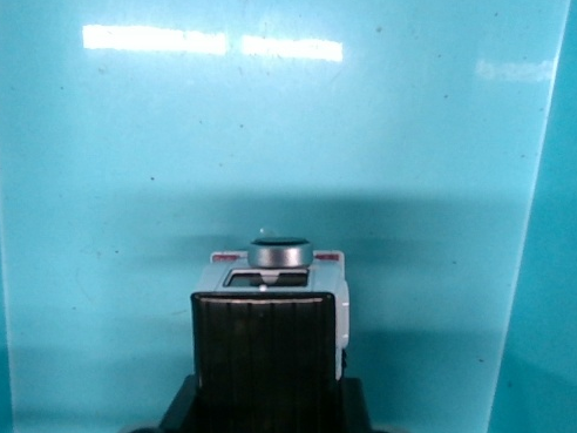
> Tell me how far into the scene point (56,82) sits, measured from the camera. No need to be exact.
About 18 centimetres
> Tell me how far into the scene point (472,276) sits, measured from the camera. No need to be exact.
About 19 centimetres
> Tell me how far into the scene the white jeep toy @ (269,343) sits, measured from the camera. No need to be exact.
About 13 centimetres
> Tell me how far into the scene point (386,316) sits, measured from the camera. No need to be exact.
About 19 centimetres
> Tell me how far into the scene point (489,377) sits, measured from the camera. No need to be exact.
About 20 centimetres
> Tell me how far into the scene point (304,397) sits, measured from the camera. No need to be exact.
About 13 centimetres
